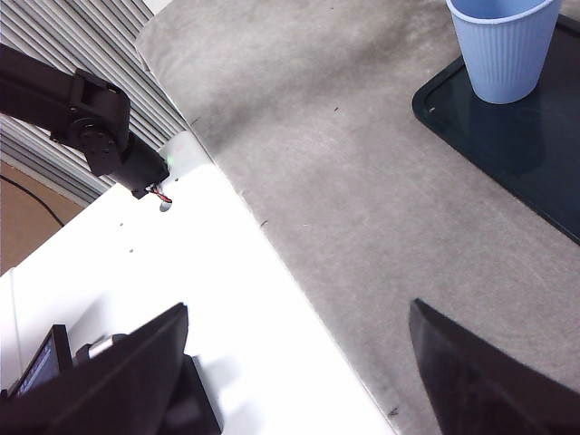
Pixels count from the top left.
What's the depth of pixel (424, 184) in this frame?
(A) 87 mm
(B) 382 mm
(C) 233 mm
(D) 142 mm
B
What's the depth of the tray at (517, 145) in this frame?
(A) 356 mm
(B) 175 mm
A
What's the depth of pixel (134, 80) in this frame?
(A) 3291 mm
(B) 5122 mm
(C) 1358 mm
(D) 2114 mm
C
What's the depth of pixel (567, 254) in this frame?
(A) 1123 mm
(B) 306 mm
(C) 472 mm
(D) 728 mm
B
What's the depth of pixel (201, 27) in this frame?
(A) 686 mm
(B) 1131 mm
A
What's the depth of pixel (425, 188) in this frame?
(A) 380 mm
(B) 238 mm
A
